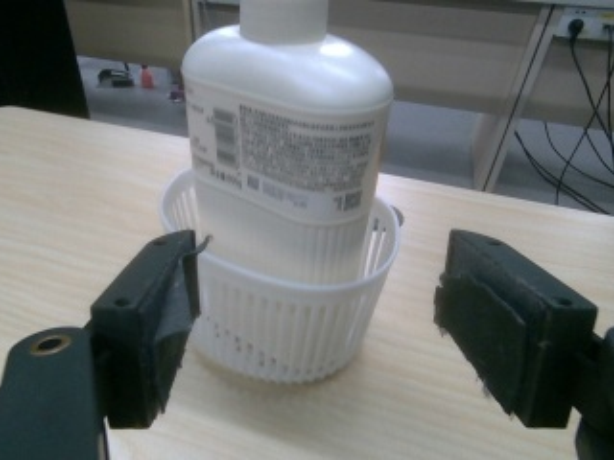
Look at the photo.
Depth to the surface at column 553, row 328, please. Round it.
7 centimeters.
Compute the depth of the surface at column 566, row 315 in camera coordinates. Round it.
7 centimeters.
Measure the surface at column 572, row 112 to the surface at column 553, row 328, straight line. Round it.
165 centimeters.
Looking at this photo, what's the depth of the surface at column 392, row 416? Round it.
24 centimeters.
How far is the surface at column 152, row 388 away from the surface at column 557, row 25? Round it.
160 centimeters.
How far back from the lens is the surface at column 557, row 25? Round it.
131 centimeters.
If you measured straight from the surface at column 392, row 416 to the surface at column 566, row 315 with a ruler, what would you get? Round it.
20 centimeters.
